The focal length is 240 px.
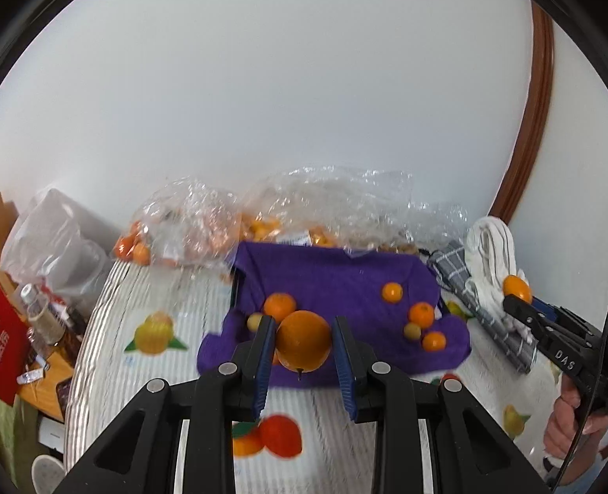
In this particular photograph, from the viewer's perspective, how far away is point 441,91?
14.37 inches

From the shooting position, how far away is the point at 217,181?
1.353ft

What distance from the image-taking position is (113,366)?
19.5 centimetres

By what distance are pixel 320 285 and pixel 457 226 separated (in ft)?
0.972

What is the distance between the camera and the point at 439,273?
44.0cm

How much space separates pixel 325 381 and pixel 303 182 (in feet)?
1.031

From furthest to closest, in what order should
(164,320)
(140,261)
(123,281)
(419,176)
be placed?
(419,176), (140,261), (123,281), (164,320)

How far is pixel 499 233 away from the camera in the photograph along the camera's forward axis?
1.227 ft

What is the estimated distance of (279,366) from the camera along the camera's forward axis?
0.721ft

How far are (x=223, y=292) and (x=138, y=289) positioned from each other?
13.5cm

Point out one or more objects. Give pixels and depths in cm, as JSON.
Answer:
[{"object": "purple towel", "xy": [331, 279], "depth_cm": 38.3}, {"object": "fruit-print tablecloth", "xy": [158, 334], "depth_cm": 24.9}]

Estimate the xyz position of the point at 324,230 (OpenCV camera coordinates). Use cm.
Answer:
(3.4, -2.8, 41.5)

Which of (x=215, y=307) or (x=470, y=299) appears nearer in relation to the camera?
(x=215, y=307)

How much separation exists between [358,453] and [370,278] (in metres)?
0.280

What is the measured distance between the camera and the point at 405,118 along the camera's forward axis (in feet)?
1.305

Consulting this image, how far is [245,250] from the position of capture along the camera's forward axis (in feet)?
1.158

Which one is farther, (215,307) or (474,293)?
(474,293)

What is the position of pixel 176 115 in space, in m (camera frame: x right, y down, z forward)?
(-0.214, -0.226, 0.325)
